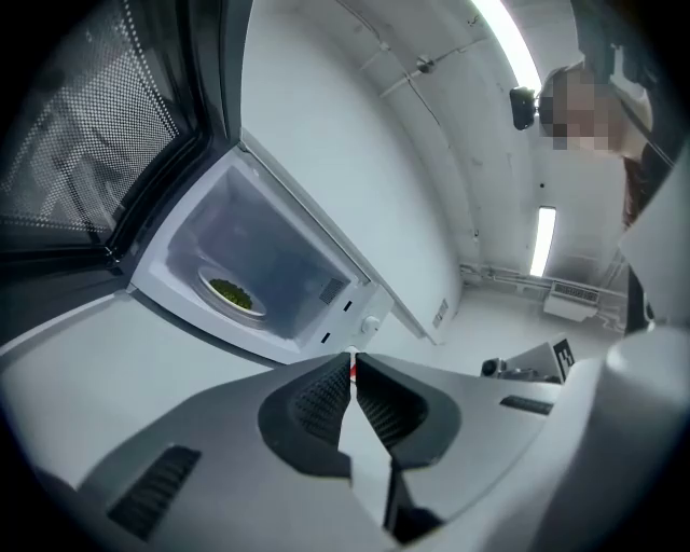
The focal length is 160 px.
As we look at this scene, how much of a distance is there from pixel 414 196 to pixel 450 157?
728 mm

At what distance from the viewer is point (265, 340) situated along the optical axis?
248 mm

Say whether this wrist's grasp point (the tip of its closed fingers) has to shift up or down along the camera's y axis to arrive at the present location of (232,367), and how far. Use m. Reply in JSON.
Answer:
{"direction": "down", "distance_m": 0.078}

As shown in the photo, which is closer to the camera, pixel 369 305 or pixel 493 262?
pixel 369 305

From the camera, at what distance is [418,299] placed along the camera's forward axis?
2.350m

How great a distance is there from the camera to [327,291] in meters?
0.355

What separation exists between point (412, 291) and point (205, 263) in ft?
7.464

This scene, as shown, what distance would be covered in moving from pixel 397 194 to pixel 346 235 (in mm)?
846

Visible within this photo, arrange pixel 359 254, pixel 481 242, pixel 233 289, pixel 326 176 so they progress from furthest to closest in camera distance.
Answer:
pixel 481 242
pixel 359 254
pixel 326 176
pixel 233 289

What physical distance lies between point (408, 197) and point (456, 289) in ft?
8.091

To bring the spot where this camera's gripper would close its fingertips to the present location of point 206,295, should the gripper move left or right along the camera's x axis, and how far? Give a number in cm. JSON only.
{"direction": "left", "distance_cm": 21.9}

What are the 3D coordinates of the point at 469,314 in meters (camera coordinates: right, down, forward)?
(2.743, 0.858, 3.121)

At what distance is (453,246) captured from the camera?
2750 mm

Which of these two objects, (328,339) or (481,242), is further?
(481,242)

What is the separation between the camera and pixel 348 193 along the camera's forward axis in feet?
4.493

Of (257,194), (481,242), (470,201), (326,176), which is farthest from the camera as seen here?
(481,242)

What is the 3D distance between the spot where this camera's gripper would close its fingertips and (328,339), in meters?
0.231

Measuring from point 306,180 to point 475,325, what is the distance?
13.010ft

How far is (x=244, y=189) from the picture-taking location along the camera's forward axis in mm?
196

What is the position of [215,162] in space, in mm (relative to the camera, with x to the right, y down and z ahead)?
(-161, -139, 142)

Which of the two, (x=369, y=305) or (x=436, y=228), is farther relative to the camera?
(x=436, y=228)

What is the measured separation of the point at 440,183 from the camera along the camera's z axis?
200.9cm

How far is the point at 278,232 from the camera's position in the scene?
45.5 cm

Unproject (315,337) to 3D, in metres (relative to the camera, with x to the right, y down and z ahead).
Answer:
(-0.062, 0.121, 0.305)

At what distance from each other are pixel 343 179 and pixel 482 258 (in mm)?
3097

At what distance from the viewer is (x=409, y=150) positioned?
5.576 feet

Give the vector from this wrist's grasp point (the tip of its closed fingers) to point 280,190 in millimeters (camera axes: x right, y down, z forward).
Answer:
(-104, -177, 100)
